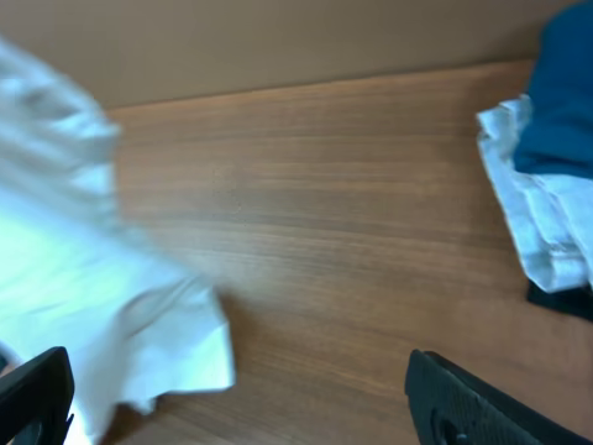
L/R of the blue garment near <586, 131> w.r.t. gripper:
right
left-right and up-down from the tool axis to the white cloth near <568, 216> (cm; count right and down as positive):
[22.7, 4.3]
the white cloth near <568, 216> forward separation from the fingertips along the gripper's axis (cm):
18.8
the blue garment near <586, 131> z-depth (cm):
28.5
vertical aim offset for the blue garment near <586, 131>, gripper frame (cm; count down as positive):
-1.1
